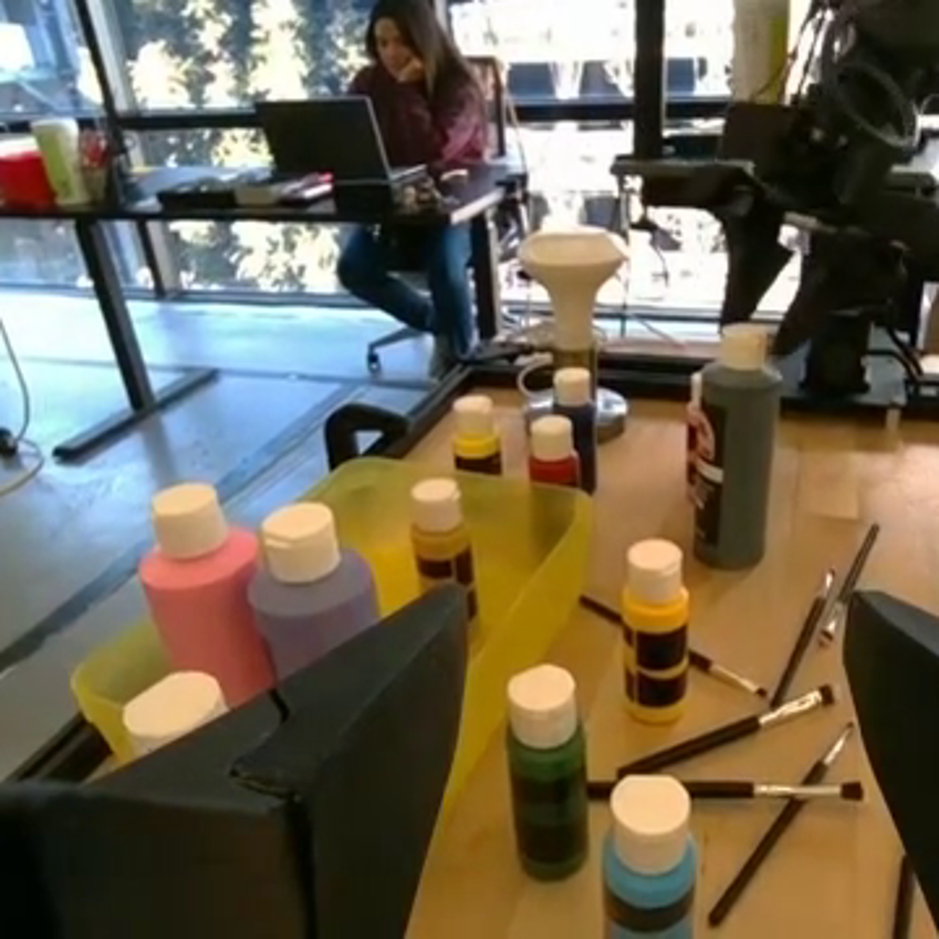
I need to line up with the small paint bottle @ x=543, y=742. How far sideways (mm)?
left by 24 millimeters
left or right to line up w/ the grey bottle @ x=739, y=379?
right
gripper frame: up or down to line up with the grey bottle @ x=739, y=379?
down
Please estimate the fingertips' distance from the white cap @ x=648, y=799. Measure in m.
0.20 meters
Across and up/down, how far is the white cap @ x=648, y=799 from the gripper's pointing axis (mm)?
right by 14 millimeters; down by 146 millimeters
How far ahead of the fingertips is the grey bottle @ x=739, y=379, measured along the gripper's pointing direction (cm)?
41 centimeters
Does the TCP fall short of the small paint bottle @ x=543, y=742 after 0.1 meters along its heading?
yes
